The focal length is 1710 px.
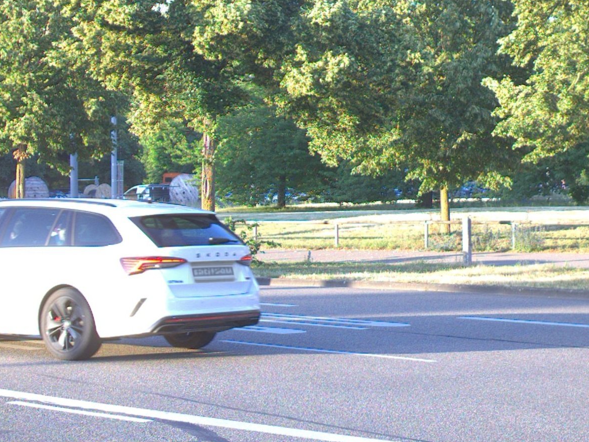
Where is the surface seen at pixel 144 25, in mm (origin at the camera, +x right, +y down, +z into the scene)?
(-2768, -3568, 31441)

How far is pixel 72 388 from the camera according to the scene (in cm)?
1323

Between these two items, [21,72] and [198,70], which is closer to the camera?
[198,70]

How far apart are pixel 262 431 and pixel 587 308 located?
12799mm

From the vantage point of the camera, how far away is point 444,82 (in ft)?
126

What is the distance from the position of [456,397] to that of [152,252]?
3.41 meters

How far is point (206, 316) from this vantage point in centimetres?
1455

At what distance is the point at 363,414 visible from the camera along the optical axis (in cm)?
1171

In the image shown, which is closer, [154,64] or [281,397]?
[281,397]

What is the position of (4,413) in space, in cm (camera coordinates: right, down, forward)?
(-199, 131, 1181)

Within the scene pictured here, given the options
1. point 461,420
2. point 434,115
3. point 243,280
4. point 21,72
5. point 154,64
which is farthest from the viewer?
point 21,72

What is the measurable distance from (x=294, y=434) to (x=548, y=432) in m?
1.65

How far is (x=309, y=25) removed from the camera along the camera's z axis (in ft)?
106

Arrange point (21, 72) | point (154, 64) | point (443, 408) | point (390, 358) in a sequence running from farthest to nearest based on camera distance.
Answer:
1. point (21, 72)
2. point (154, 64)
3. point (390, 358)
4. point (443, 408)

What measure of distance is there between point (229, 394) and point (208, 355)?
319 cm

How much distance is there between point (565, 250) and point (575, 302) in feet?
39.4

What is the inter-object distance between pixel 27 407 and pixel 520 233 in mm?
29465

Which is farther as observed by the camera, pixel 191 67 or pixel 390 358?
pixel 191 67

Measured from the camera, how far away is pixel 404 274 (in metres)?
30.1

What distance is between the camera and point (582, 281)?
27.0m

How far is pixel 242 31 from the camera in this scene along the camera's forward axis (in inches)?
1224

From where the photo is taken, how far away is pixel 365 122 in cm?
3320

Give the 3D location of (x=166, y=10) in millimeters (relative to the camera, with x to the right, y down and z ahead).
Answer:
(-2428, -3953, 32204)
